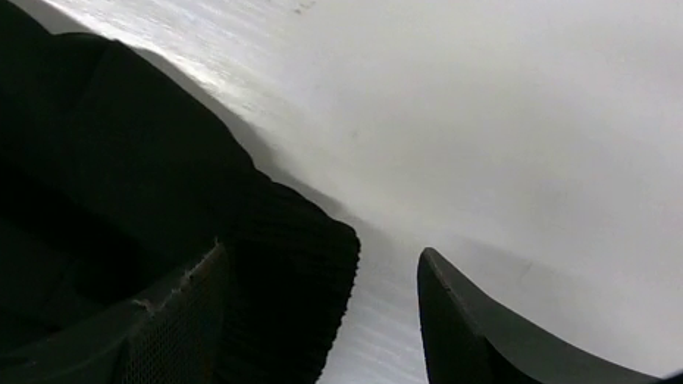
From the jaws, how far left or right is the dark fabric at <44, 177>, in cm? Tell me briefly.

Just about 8.4 centimetres to the left.

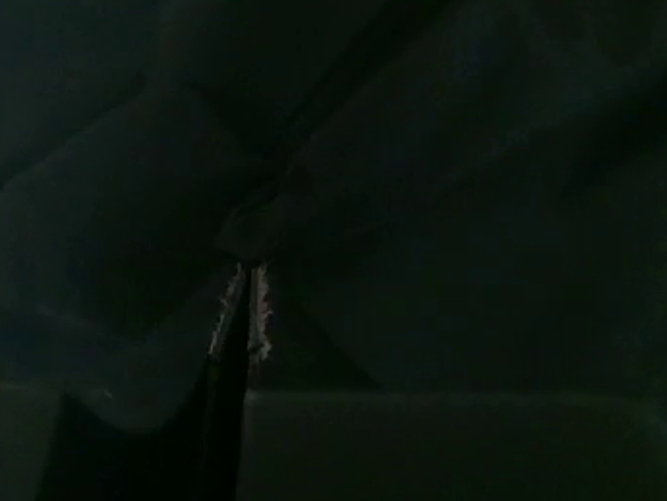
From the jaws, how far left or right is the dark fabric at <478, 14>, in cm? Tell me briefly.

Just about 5.5 centimetres to the right.

